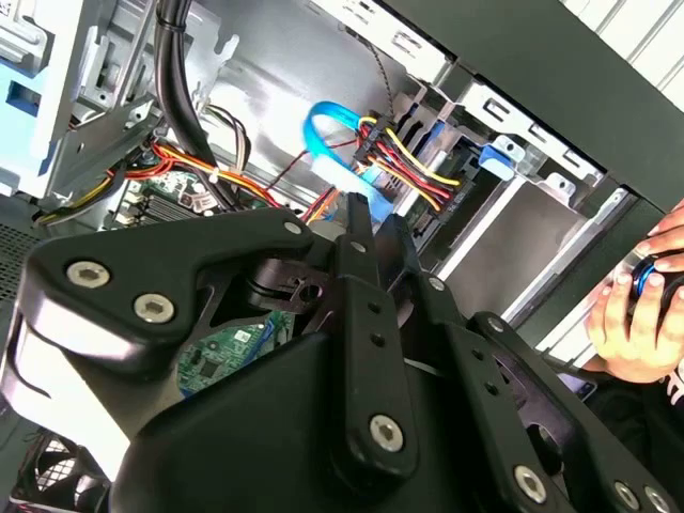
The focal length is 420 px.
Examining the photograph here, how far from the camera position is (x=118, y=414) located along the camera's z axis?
6.3 centimetres

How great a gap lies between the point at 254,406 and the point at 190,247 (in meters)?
0.036

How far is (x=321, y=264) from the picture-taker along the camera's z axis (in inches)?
4.66

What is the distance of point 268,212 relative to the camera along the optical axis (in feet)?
0.371

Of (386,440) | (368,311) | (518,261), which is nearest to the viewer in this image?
(386,440)

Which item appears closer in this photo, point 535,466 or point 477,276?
point 535,466

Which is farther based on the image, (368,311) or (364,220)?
(364,220)

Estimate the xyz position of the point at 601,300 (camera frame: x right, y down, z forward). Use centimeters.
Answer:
(27.3, 4.9, 44.1)

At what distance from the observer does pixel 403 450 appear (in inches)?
2.46

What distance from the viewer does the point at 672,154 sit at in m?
0.186

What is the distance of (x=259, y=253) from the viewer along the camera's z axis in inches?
3.98

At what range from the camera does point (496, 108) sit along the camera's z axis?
17.4 centimetres

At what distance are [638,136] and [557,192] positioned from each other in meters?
0.041

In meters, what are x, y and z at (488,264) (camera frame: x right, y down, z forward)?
(0.104, 0.007, 0.297)

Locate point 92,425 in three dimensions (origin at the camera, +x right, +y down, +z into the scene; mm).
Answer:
(-39, 27, 66)

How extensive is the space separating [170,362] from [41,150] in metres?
0.114

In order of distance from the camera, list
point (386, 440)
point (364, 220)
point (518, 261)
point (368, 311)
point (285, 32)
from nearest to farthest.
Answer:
point (386, 440), point (368, 311), point (364, 220), point (518, 261), point (285, 32)

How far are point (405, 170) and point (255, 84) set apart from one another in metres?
0.177

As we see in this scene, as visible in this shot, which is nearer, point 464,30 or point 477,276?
point 464,30

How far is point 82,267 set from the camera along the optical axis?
0.068 meters

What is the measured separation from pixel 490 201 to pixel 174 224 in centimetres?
16.7

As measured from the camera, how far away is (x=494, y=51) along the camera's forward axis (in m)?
0.160

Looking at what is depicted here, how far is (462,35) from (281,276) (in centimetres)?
11.5
